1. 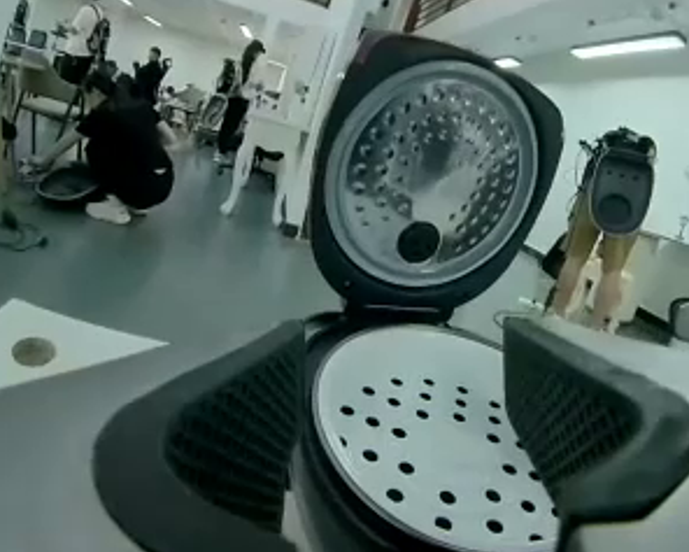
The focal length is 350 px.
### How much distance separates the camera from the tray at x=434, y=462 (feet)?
0.9 feet

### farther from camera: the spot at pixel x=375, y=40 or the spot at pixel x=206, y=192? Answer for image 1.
the spot at pixel x=206, y=192

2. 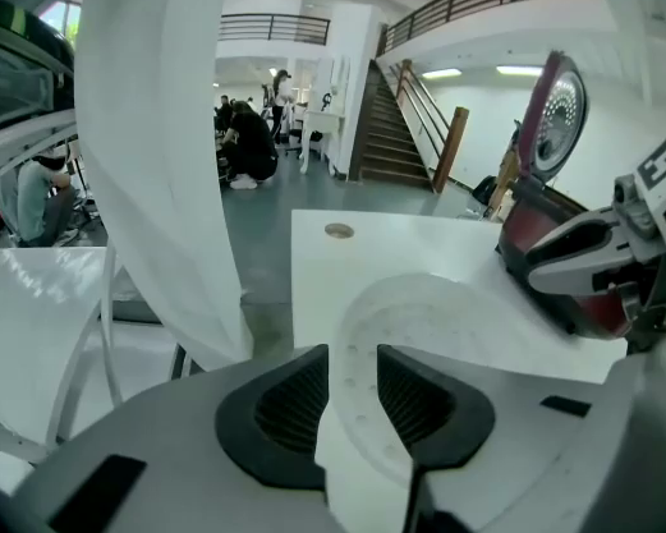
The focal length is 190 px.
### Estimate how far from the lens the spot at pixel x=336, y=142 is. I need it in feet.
7.0 feet

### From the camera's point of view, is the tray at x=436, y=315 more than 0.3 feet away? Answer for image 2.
yes

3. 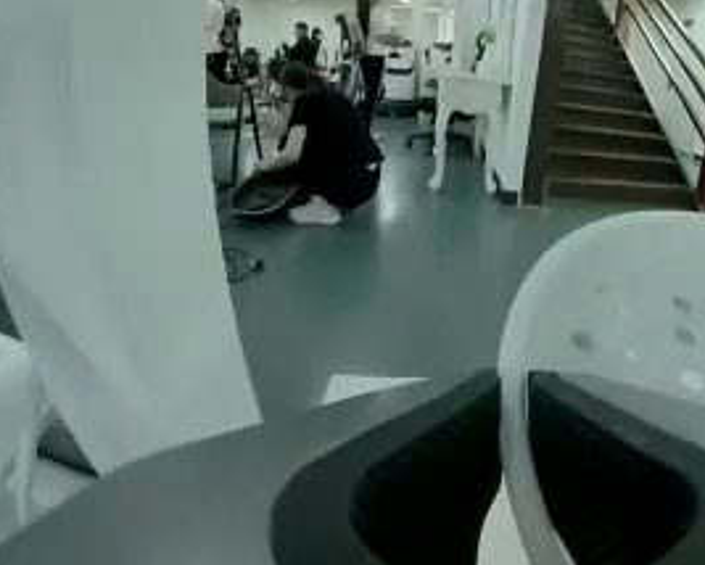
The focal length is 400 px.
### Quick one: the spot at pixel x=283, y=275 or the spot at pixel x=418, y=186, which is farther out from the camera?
the spot at pixel x=418, y=186

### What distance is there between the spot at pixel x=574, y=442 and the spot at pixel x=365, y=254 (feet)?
6.0 feet

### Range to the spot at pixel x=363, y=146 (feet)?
6.3 feet

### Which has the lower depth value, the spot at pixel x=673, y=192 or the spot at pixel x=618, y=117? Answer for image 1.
the spot at pixel x=673, y=192

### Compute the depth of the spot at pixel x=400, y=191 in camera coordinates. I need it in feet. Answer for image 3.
8.3 feet

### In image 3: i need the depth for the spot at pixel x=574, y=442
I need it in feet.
0.3 feet

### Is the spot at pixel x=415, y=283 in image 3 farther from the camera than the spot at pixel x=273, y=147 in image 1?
no

